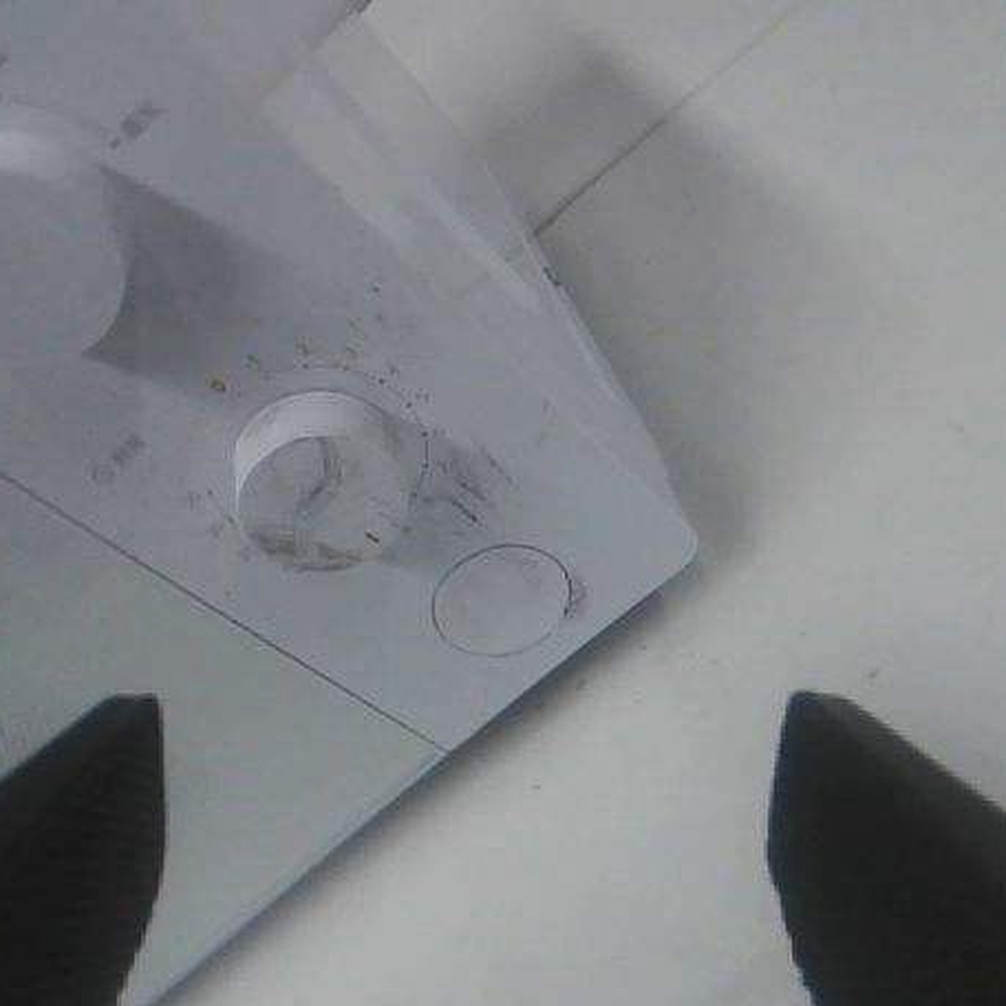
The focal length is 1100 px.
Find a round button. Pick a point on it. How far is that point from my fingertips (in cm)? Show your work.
Where the fingertips would meet: at (471, 772), depth ≈ 12.0 cm
Round button: at (501, 601), depth ≈ 27.5 cm
Ahead = object depth - fingertip depth = 27.5 - 12.0 = 15.5 cm
Right of the fingertips ≈ 0.8 cm
Down from the fingertips ≈ -0.2 cm
Distance = sqrt(ahead^2 + right^2 + down^2) = sqrt(15.5^2 + 0.8^2 + (-0.2)^2) = 15.5 cm
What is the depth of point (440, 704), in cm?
29.1
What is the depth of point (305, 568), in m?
0.24
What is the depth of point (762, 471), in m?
0.31
